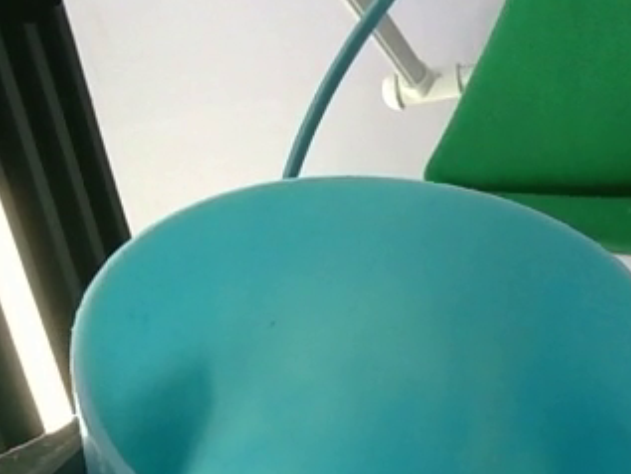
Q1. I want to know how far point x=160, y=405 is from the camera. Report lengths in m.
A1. It's about 0.125 metres away.

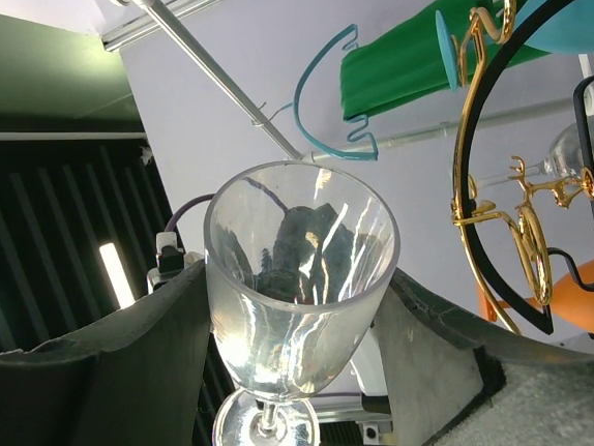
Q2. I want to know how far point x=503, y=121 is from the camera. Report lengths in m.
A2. It's about 0.738 metres away.

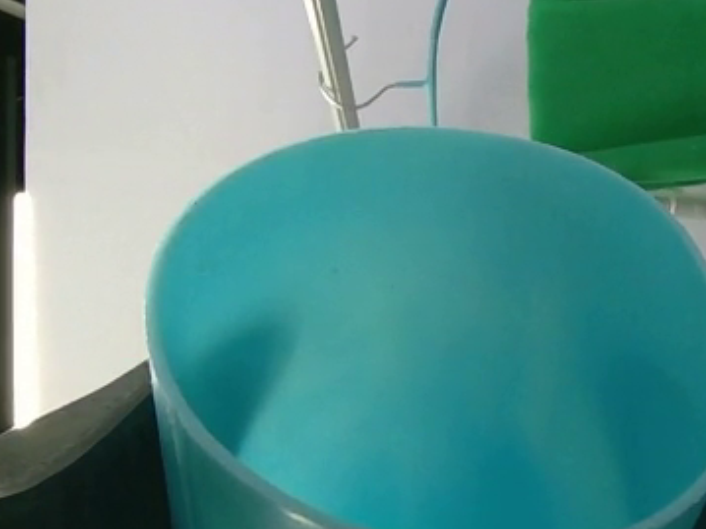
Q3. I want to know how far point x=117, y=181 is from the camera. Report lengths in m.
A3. It's about 0.830 metres away.

